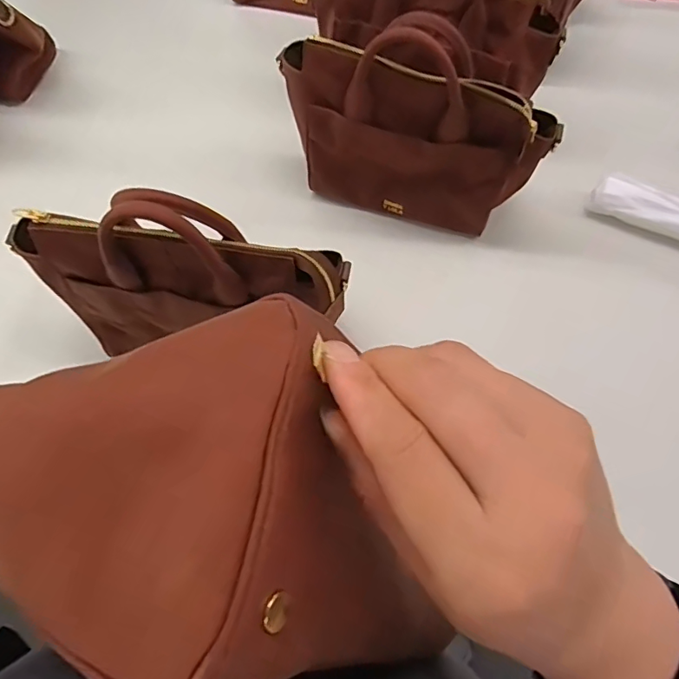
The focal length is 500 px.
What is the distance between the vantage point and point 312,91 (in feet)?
1.753

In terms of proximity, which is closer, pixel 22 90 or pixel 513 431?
pixel 513 431

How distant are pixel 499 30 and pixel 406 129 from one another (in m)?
0.173

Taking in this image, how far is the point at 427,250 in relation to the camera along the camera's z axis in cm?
71.6

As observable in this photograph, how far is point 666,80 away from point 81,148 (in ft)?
3.028

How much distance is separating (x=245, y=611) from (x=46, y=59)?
90.3 cm

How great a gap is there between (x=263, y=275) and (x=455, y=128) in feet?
0.857

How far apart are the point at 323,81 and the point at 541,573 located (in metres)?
0.516

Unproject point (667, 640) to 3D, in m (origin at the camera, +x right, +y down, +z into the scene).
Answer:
(0.116, 0.106, 0.180)

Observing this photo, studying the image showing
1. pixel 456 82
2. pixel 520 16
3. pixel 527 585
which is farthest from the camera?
pixel 520 16

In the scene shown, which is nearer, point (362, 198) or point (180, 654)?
point (180, 654)

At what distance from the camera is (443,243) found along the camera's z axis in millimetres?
705

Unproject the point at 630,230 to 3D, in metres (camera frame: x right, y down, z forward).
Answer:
(0.384, -0.144, 0.635)

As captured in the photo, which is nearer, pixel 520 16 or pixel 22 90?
pixel 520 16

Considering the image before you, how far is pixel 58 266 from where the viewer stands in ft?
1.542

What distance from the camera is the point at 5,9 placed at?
2.124 feet

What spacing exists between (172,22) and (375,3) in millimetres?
433

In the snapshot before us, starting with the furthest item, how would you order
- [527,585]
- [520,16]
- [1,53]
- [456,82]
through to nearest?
1. [1,53]
2. [520,16]
3. [456,82]
4. [527,585]

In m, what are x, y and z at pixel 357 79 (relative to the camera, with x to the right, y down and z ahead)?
(0.019, -0.264, 0.490)

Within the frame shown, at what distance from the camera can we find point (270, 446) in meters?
0.145

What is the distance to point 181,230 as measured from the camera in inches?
16.06

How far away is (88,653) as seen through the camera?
141 millimetres

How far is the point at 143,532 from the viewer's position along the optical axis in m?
0.142
